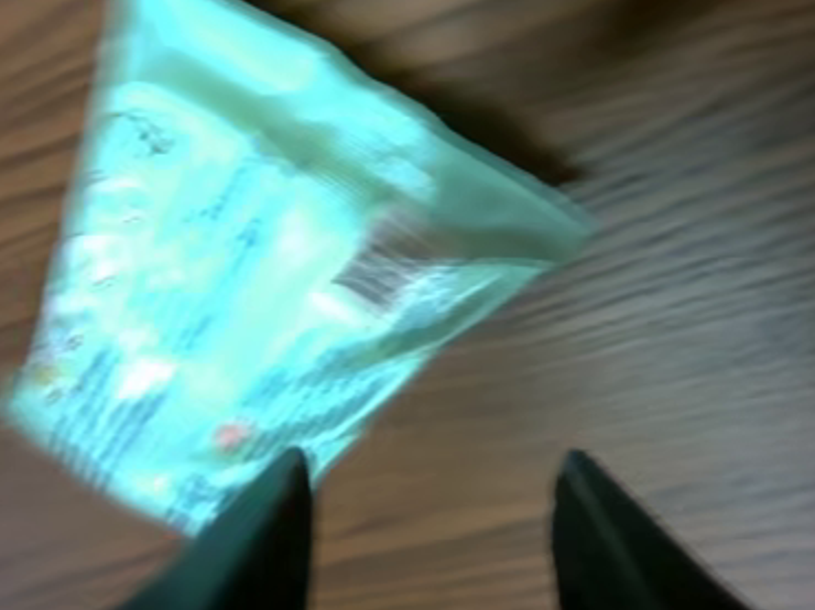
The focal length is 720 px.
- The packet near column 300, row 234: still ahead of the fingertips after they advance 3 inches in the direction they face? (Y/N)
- N
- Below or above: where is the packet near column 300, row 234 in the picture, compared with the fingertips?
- above
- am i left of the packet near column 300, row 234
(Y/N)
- N
